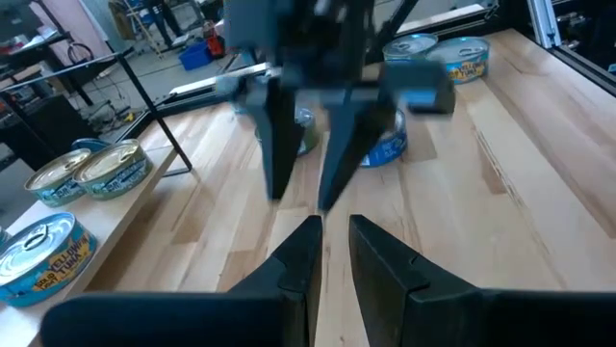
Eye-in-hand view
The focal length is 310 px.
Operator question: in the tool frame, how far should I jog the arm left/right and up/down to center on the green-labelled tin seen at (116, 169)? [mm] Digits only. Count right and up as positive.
(-240, -62)

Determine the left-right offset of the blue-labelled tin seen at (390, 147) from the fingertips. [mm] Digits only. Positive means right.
76

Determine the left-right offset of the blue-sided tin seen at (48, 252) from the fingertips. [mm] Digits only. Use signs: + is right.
-238

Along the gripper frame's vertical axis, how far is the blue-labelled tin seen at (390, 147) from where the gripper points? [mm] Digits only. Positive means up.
-31

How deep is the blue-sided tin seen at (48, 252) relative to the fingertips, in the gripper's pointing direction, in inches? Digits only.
5.2

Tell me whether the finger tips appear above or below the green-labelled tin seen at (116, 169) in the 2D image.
below

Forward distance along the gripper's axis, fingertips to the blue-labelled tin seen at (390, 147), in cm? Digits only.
23.0

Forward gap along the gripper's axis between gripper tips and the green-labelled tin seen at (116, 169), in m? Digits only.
0.250

